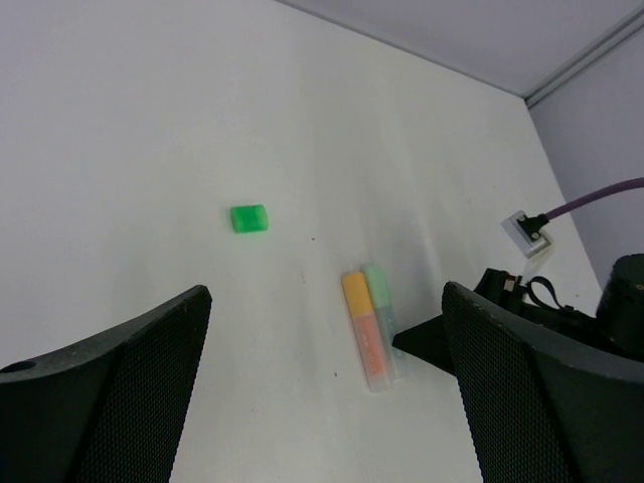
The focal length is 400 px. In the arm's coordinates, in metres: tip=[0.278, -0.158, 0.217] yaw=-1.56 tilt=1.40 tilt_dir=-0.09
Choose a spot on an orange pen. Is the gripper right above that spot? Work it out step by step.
Orange pen: at (362, 330)
Where the gripper would land: (197, 375)
Error right in the image ≈ 0.151 m
Error up in the image ≈ 0.053 m
Image right, in the arm's axes = (cos(yaw), sin(yaw)) = (cos(-1.56), sin(-1.56)) = (0.011, -1.000)
Image up, in the arm's axes = (-sin(yaw), cos(yaw)) = (1.000, 0.011)
Move = error right × image right + error up × image up = 0.151 × (0.011, -1.000) + 0.053 × (1.000, 0.011) = (0.055, -0.150) m
Goal = tip + move = (0.278, -0.158) + (0.055, -0.150) = (0.333, -0.308) m
Length of the move = √(0.055² + (-0.150)²) = 0.160 m
Lined up (within 0.02 m)? 0.160 ≥ 0.02, so no
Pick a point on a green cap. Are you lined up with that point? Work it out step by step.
Green cap: at (249, 217)
Where the gripper would land: (197, 375)
Error right in the image ≈ 0.024 m
Error up in the image ≈ 0.143 m
Image right, in the arm's axes = (cos(yaw), sin(yaw)) = (cos(-1.56), sin(-1.56)) = (0.011, -1.000)
Image up, in the arm's axes = (-sin(yaw), cos(yaw)) = (1.000, 0.011)
Move = error right × image right + error up × image up = 0.024 × (0.011, -1.000) + 0.143 × (1.000, 0.011) = (0.143, -0.022) m
Goal = tip + move = (0.278, -0.158) + (0.143, -0.022) = (0.421, -0.180) m
Length of the move = √(0.143² + (-0.022)²) = 0.145 m
Lined up (within 0.02 m)? 0.145 ≥ 0.02, so no
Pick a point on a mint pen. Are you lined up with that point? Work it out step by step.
Mint pen: at (380, 312)
Where the gripper would land: (197, 375)
Error right in the image ≈ 0.171 m
Error up in the image ≈ 0.074 m
Image right, in the arm's axes = (cos(yaw), sin(yaw)) = (cos(-1.56), sin(-1.56)) = (0.011, -1.000)
Image up, in the arm's axes = (-sin(yaw), cos(yaw)) = (1.000, 0.011)
Move = error right × image right + error up × image up = 0.171 × (0.011, -1.000) + 0.074 × (1.000, 0.011) = (0.076, -0.170) m
Goal = tip + move = (0.278, -0.158) + (0.076, -0.170) = (0.354, -0.328) m
Length of the move = √(0.076² + (-0.170)²) = 0.186 m
Lined up (within 0.02 m)? 0.186 ≥ 0.02, so no
